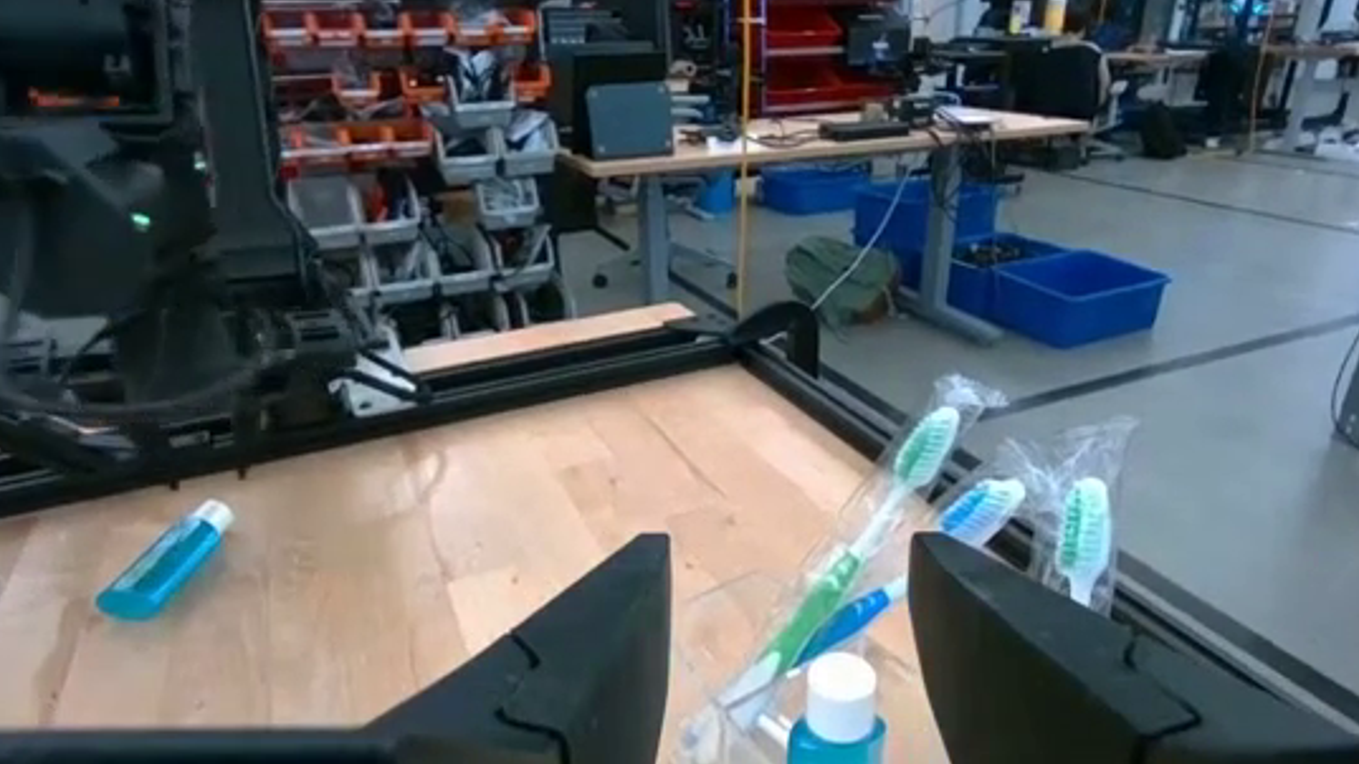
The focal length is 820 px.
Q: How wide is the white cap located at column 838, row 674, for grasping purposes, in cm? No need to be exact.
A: Somewhere near 2 cm.
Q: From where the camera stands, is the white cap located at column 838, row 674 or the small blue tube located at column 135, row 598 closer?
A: The white cap is closer to the camera.
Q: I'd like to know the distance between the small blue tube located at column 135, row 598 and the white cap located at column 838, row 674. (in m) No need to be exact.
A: approx 0.40 m
